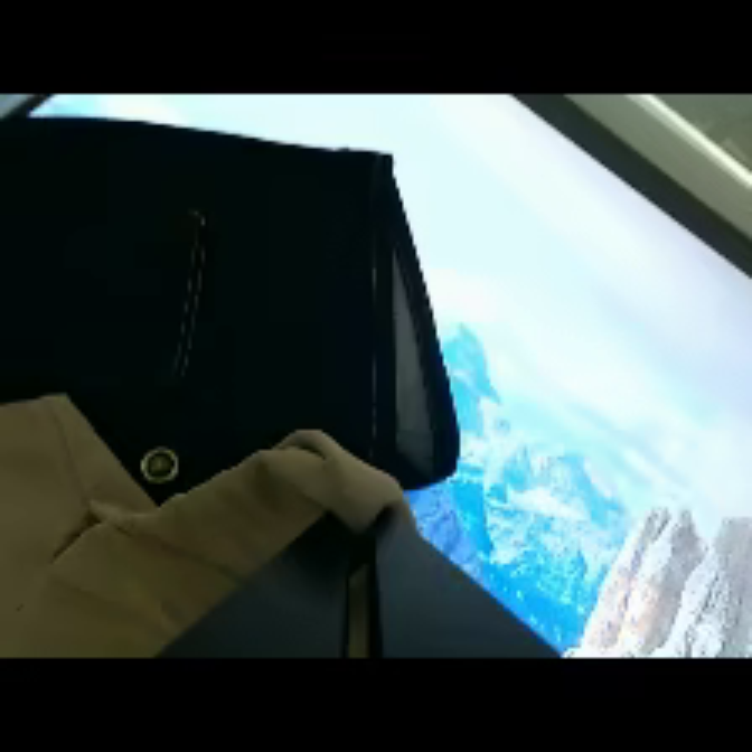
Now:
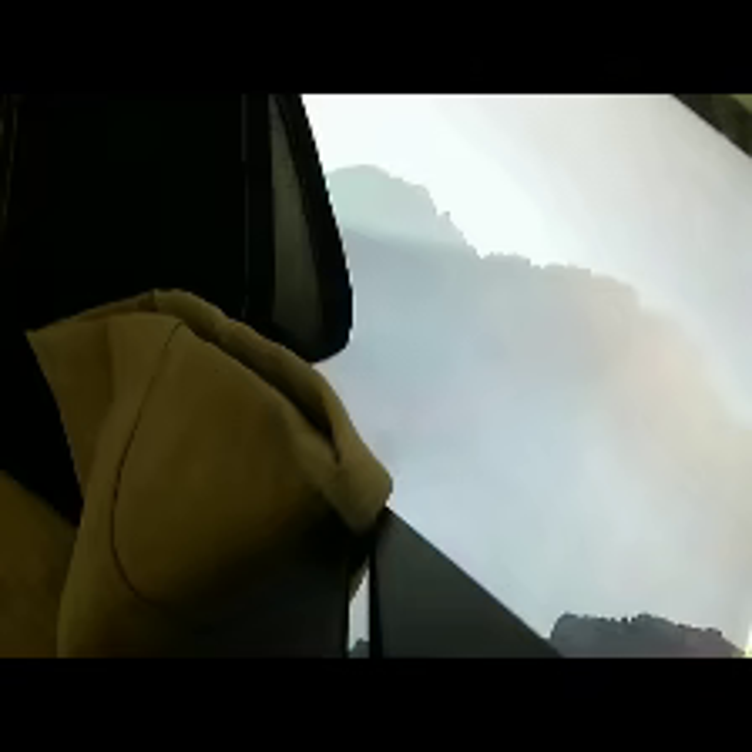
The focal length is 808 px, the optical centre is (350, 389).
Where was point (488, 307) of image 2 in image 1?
[575, 450]
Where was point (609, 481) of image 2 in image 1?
[687, 617]
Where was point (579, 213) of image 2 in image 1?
[656, 371]
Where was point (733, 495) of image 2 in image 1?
out of view
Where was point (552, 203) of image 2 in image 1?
[631, 362]
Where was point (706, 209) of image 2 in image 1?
out of view
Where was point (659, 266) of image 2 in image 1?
[730, 422]
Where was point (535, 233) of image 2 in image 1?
[617, 387]
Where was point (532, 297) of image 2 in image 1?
[614, 443]
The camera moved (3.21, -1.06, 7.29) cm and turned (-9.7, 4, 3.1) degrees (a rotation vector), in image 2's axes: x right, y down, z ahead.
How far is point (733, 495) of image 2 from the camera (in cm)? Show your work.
In image 1: out of view, so can't triangulate
Estimated depth ≈ 53.6 cm
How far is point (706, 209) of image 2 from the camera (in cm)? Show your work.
In image 1: out of view, so can't triangulate
Estimated depth ≈ 60.0 cm
